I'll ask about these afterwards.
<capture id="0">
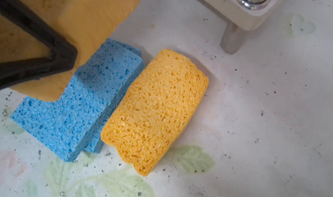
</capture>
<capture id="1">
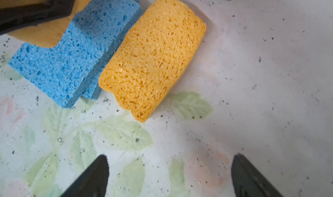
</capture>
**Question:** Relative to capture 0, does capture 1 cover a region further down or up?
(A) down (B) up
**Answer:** (A) down

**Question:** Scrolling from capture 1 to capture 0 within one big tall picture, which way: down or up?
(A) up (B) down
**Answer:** (A) up

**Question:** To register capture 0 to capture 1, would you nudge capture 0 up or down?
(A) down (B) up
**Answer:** (B) up

